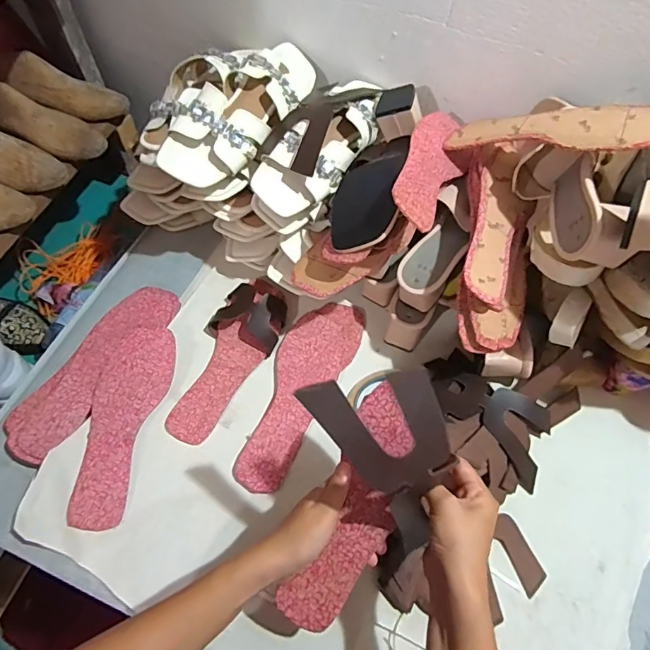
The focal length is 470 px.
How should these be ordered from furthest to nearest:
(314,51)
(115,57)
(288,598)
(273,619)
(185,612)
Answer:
(115,57), (314,51), (273,619), (288,598), (185,612)

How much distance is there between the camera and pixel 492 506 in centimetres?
39.1

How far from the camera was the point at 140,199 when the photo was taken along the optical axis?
70.5cm

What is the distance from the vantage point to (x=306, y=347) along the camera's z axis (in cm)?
64.3

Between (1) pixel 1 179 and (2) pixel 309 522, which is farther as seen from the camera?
(1) pixel 1 179

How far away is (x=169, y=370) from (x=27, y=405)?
0.570 ft

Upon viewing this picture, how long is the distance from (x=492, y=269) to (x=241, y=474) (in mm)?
371

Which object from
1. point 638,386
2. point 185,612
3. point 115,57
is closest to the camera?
point 185,612

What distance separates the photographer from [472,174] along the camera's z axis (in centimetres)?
57.7

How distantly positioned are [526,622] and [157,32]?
43.07 inches

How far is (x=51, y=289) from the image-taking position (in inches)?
32.71

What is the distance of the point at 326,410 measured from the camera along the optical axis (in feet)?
1.165

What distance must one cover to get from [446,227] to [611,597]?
1.518 ft

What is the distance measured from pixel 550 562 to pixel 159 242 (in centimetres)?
68.0

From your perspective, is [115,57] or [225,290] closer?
[225,290]

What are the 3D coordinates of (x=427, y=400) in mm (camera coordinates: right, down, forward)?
(75, 55, 341)

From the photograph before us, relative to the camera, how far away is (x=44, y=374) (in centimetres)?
63.2

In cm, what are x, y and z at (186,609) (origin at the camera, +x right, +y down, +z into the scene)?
(-11.1, 22.8, 38.0)

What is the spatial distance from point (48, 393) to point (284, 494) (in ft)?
1.050

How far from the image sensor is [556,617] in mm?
510

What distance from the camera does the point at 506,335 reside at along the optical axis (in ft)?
1.746

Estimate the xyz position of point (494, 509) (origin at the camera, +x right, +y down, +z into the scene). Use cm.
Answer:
(14.1, 15.3, 39.2)

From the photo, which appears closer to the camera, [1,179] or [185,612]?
[185,612]
